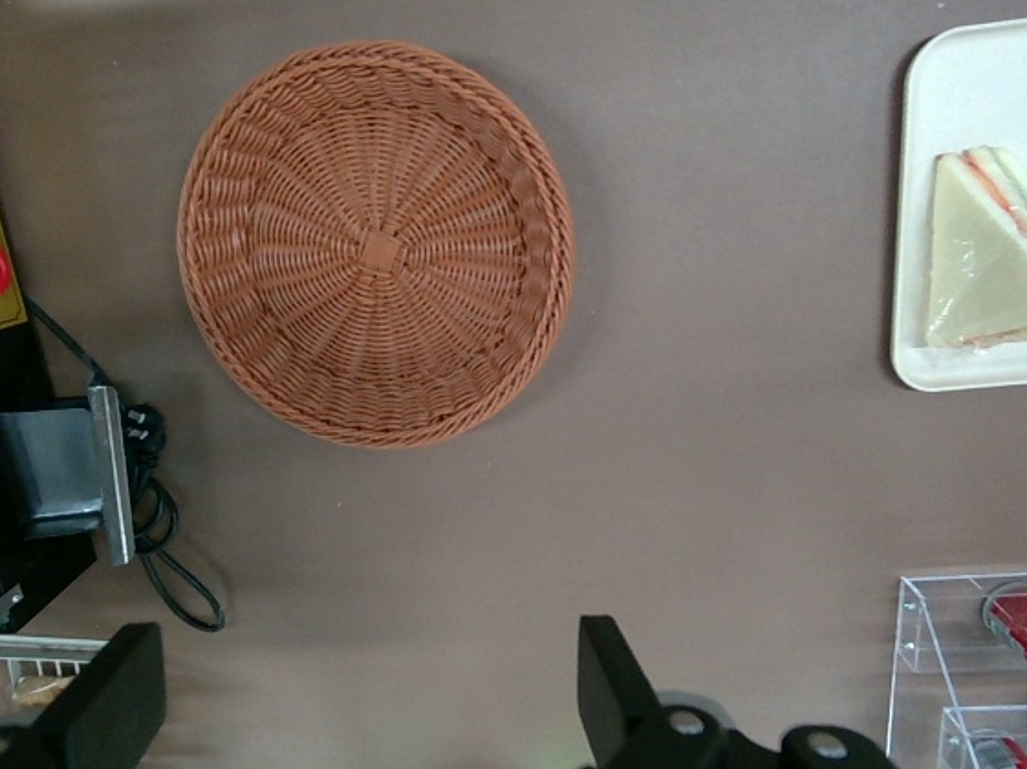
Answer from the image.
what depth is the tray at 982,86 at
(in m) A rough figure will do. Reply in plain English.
Measured from the camera, the tray at 982,86 is 0.50 m away.
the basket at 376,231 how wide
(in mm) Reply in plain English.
The breadth of the basket at 376,231 is about 289 mm.
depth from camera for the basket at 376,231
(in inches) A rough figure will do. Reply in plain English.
Relative to the camera, the basket at 376,231 sits at a depth of 22 in.
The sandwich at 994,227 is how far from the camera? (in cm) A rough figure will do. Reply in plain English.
From where the picture was taken, the sandwich at 994,227 is about 49 cm away.
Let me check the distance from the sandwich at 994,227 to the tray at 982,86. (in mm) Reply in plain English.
The segment joining the sandwich at 994,227 and the tray at 982,86 has a length of 103 mm.
